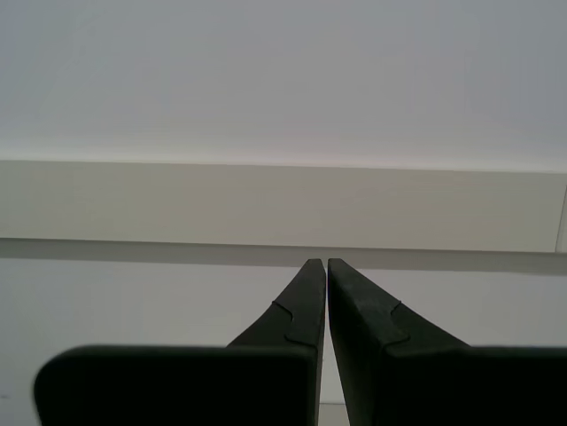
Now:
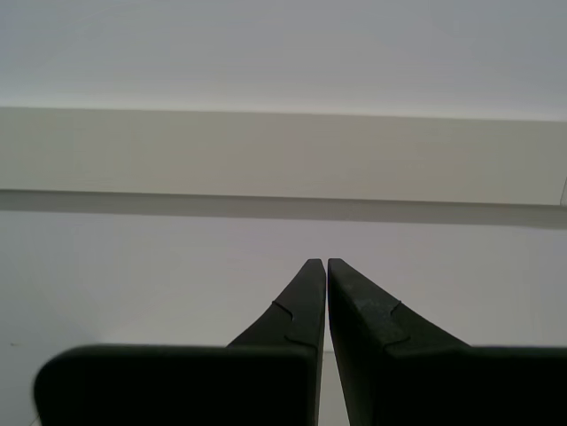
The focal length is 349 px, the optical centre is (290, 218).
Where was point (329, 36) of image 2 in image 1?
[326, 94]
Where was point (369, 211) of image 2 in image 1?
[368, 258]
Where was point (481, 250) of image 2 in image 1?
[481, 296]
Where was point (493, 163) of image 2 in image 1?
[487, 212]
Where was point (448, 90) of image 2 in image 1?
[440, 143]
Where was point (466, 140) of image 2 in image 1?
[460, 190]
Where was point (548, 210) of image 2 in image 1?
[545, 256]
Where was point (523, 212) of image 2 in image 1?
[519, 258]
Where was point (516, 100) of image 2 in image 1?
[505, 152]
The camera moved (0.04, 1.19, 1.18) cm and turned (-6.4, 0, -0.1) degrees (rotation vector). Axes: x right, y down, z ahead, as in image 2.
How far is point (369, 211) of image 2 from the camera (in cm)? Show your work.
In image 1: (368, 258)
Lens distortion: small
Corrected for the turn = (368, 258) rotated by (6.4, 0, 0.1) degrees = (367, 219)
Parallax in y = 219 - 211 = 8 px, too small to triangulate
Depth by eye: about 53.0 cm
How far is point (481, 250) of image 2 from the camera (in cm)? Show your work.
In image 1: (481, 296)
Lens distortion: small
Corrected for the turn = (481, 296) rotated by (6.4, 0, 0.1) degrees = (477, 256)
Parallax in y = 256 - 250 = 6 px, too small to triangulate
Depth by eye: about 55.0 cm
